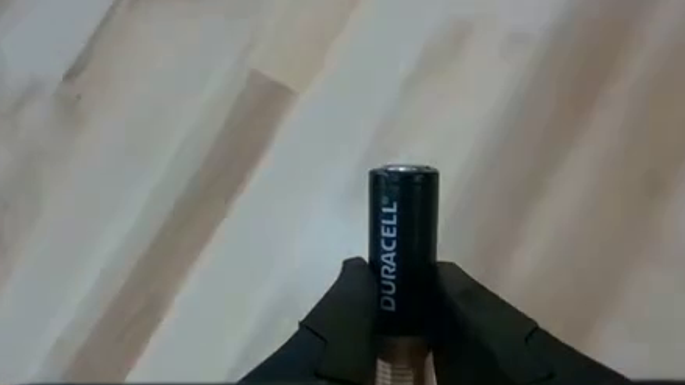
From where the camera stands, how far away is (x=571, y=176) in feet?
0.749

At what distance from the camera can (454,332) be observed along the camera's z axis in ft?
0.263

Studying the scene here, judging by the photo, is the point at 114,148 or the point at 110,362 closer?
the point at 110,362

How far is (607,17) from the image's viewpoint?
0.240 metres

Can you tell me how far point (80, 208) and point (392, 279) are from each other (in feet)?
0.764

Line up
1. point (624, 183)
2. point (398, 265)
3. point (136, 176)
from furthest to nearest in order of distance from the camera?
point (136, 176) > point (624, 183) > point (398, 265)

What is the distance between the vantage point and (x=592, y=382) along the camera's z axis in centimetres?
5.9

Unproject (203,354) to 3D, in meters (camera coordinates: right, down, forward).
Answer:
(-0.067, 0.079, 0.244)

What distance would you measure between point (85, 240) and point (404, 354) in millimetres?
227

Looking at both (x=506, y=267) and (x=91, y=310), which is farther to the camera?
(x=91, y=310)

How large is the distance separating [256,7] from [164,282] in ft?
0.508

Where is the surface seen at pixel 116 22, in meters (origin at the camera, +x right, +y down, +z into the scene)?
(-0.130, -0.098, 0.294)

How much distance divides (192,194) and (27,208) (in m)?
0.098

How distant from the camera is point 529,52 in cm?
24.4

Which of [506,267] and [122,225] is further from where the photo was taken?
[122,225]

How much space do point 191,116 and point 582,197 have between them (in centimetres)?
20.0

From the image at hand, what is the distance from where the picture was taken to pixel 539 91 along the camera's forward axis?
0.785ft

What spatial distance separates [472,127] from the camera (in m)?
0.242

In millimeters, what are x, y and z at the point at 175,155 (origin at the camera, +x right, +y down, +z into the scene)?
(-88, -20, 269)

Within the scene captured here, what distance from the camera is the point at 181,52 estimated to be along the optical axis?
0.923 feet

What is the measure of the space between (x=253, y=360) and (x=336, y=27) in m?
0.174

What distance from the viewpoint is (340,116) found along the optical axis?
25.6 cm

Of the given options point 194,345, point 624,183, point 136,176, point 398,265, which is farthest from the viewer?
point 136,176
